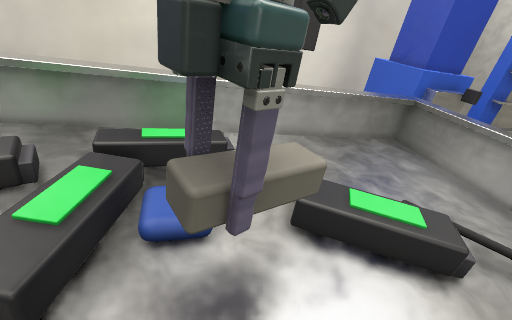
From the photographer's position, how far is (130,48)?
39.69 inches

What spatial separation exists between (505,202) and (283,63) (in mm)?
655

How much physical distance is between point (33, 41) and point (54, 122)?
64.2 centimetres

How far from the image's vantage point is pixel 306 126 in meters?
0.70

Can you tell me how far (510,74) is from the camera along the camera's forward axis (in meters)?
1.03

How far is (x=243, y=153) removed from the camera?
0.517ft

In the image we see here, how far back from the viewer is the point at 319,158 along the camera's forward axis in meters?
0.24

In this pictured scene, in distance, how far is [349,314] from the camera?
0.27m

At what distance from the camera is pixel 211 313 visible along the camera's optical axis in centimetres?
25.0

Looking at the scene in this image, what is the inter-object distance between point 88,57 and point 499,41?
170.1cm

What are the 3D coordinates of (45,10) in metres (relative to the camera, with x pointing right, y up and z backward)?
(-0.724, 0.514, -0.888)

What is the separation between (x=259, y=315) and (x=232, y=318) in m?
0.03

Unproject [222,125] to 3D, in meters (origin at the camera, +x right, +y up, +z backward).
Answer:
(-0.082, 0.084, -0.633)

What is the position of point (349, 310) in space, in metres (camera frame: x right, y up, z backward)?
(0.100, -0.161, -0.276)

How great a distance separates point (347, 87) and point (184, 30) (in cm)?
136.1

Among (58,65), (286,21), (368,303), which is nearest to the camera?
(286,21)

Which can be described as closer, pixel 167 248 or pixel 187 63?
pixel 187 63

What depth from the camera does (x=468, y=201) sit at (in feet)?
1.74

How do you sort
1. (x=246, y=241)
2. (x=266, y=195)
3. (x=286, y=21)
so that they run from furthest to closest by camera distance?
(x=246, y=241) > (x=266, y=195) > (x=286, y=21)

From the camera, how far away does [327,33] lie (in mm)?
1178

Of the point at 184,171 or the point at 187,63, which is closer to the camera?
the point at 187,63

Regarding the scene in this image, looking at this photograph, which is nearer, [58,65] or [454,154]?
[58,65]

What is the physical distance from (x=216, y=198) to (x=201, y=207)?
0.01 meters
